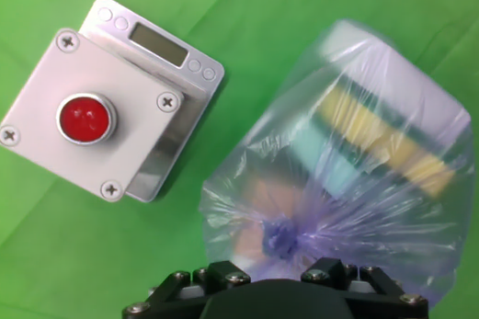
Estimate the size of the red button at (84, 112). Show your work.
Physical span ≈ 2.4 cm
Opposite edges: (84, 96), (84, 142)
Span in pixels = 142 − 96 = 46 px
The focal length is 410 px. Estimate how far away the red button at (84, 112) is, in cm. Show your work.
Distance = focal length × physical span / span in pixels = 410 × 2.4 / 46 = 21.4 cm
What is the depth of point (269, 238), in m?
0.251
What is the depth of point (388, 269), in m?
0.276
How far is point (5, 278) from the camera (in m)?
0.332
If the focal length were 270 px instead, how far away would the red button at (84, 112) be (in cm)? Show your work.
Distance = focal length × physical span / span in pixels = 270 × 2.4 / 46 = 14.1 cm
